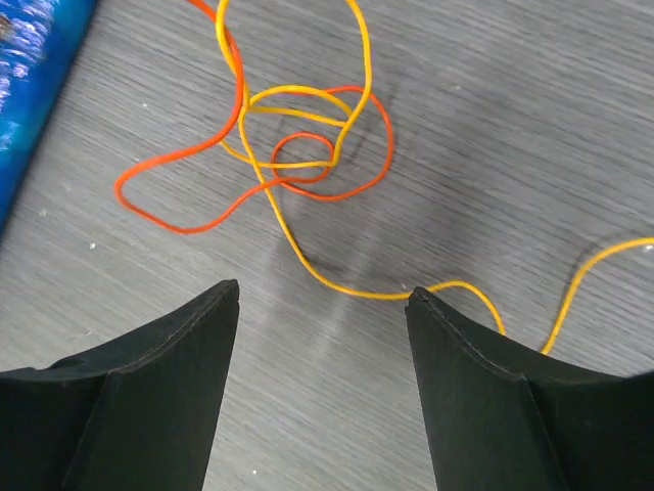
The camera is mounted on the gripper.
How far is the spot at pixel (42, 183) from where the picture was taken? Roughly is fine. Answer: about 0.21 m
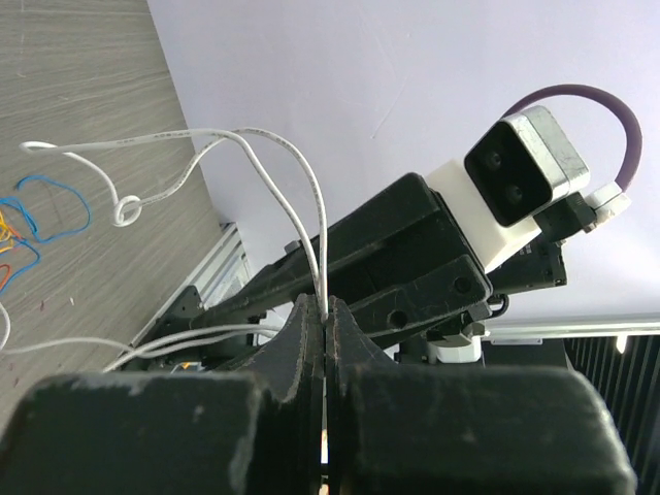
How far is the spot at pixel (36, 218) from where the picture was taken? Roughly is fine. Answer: about 0.40 m
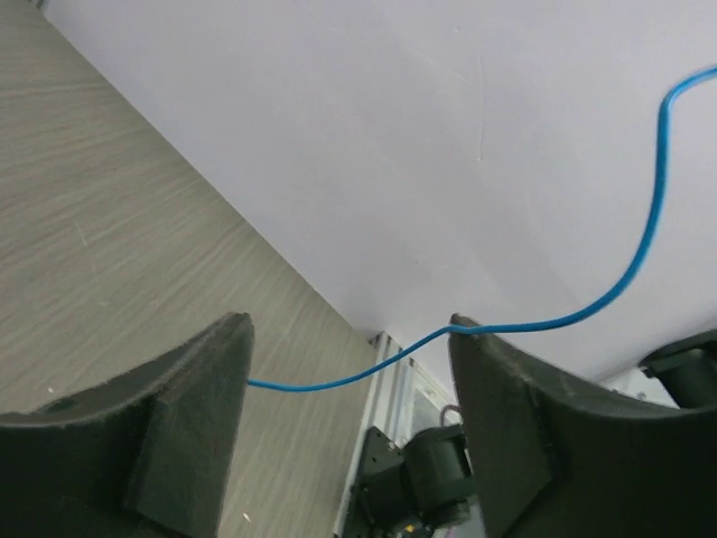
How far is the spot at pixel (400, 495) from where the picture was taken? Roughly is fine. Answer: about 0.46 m
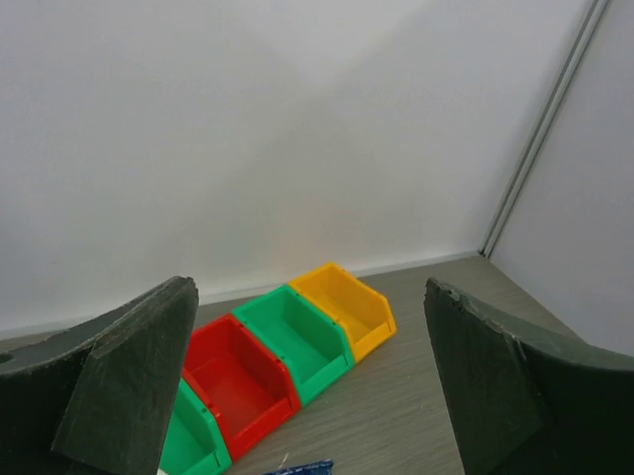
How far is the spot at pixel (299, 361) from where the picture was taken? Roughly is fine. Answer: about 0.66 m
